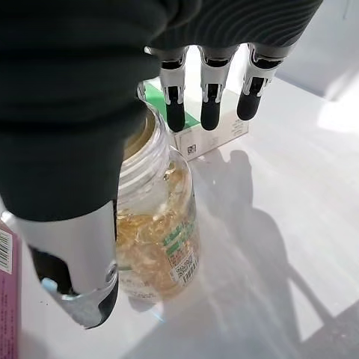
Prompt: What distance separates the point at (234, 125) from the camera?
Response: About 20.0cm.

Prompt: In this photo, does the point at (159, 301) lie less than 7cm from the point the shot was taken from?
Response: no

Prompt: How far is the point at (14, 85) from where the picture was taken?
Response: I'd say 4.4cm.

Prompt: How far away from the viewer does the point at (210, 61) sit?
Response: Around 12.4cm.

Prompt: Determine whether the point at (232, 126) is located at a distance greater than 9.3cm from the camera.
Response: yes

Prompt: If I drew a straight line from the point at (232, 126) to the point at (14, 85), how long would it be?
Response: 17.5cm

